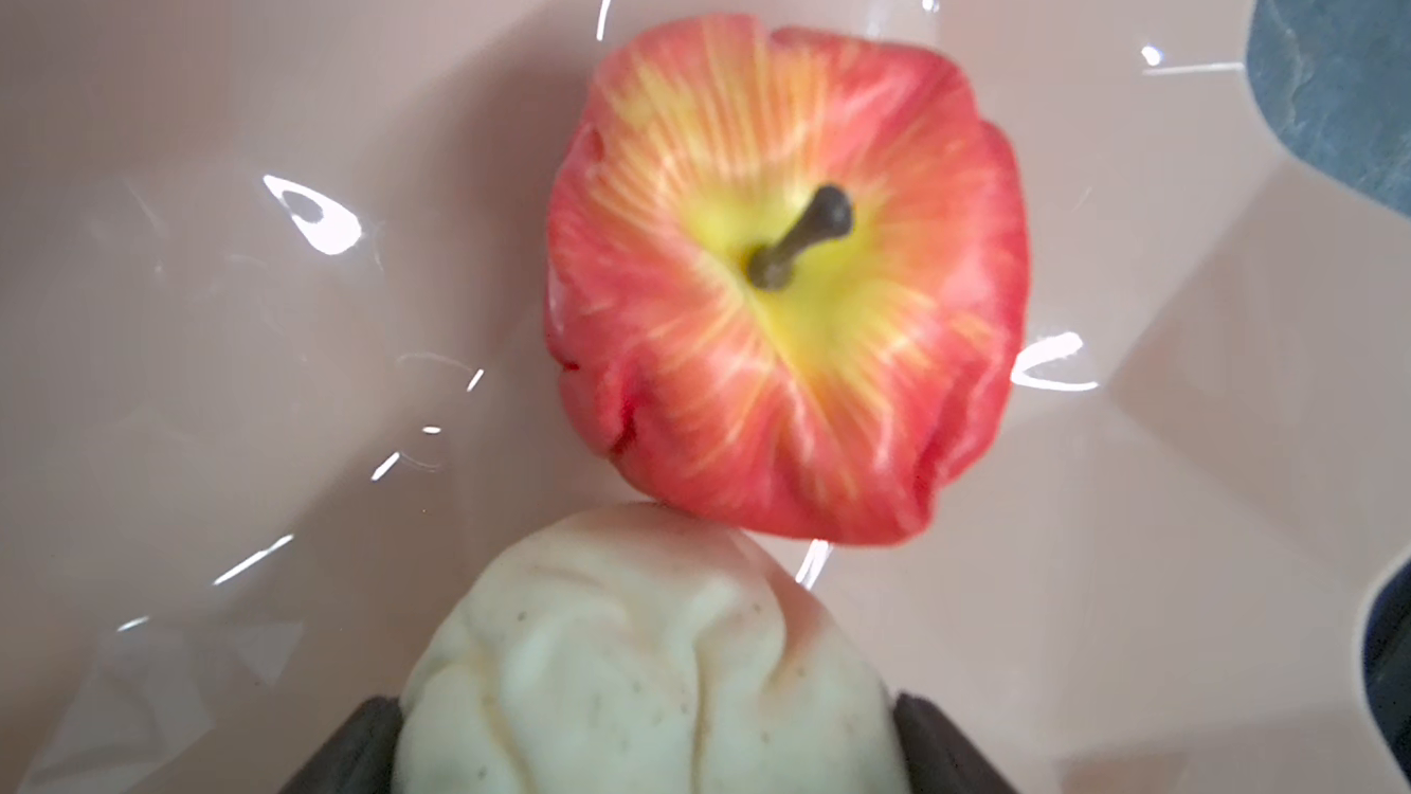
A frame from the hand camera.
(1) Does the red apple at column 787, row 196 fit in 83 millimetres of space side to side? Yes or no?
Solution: Yes.
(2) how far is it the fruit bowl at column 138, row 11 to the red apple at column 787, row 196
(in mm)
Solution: 90
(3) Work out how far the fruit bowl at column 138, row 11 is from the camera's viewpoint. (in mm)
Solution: 96
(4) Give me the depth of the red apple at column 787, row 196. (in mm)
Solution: 79
